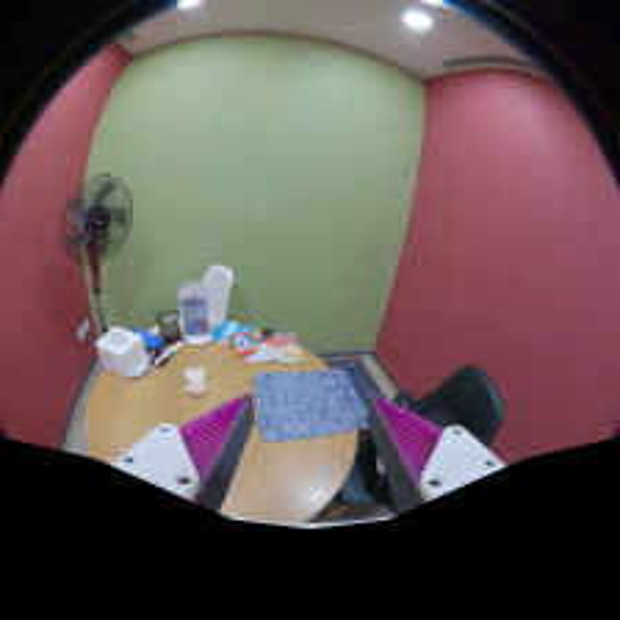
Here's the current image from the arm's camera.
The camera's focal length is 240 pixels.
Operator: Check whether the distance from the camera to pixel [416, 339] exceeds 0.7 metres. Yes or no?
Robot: yes
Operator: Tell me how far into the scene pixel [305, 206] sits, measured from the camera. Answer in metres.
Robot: approx. 1.438 metres
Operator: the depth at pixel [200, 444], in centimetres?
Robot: approx. 9.0 centimetres
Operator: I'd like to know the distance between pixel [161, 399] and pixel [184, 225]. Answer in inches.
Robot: approx. 44.4 inches
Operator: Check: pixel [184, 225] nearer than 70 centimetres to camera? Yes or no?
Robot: no
